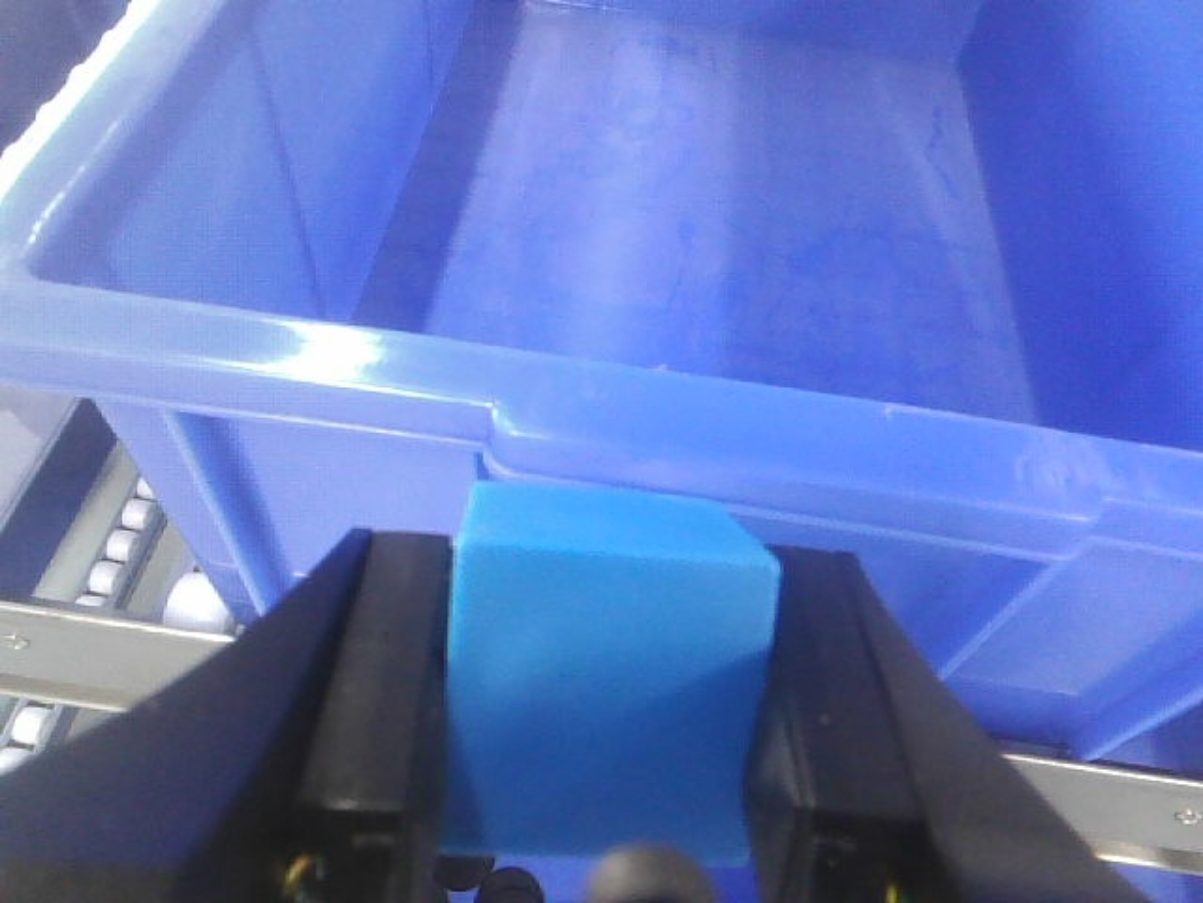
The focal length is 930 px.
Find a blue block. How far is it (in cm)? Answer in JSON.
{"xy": [615, 610], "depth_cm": 9.6}
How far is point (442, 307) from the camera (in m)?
0.42
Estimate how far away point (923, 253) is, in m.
0.48
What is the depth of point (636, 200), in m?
0.48
